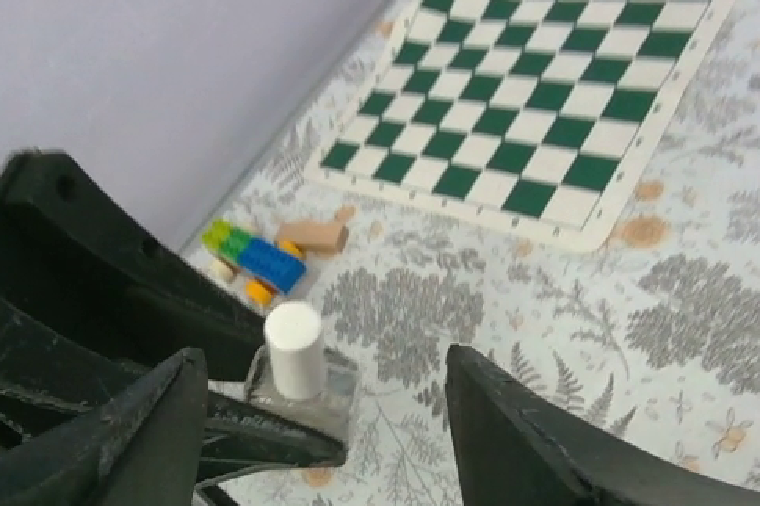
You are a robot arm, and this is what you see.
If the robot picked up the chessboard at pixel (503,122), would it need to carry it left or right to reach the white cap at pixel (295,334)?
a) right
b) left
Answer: b) left
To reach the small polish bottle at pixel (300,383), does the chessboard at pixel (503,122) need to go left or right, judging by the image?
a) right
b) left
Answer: b) left
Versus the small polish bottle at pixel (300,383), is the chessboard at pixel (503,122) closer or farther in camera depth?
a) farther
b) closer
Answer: a) farther
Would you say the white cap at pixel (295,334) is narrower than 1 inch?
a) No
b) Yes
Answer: b) Yes
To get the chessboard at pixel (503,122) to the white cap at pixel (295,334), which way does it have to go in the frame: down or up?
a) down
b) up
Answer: a) down
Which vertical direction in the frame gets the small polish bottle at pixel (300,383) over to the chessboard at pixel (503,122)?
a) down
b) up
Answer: b) up
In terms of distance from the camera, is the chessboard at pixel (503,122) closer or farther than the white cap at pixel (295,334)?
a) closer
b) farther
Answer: b) farther
